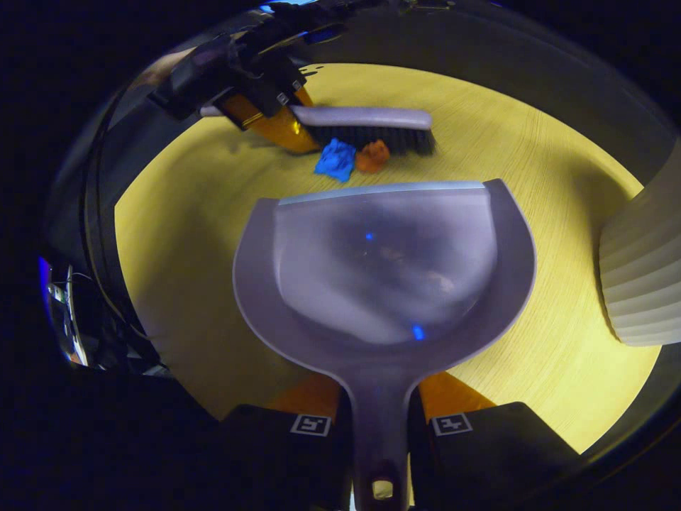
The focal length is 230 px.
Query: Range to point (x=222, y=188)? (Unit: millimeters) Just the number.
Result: 259
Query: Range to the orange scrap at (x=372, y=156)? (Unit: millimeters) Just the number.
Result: 199
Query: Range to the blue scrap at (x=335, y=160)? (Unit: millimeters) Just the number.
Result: 207
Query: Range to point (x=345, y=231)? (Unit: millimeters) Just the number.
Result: 177
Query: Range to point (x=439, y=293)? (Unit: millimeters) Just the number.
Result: 148
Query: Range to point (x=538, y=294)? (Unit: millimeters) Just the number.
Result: 131
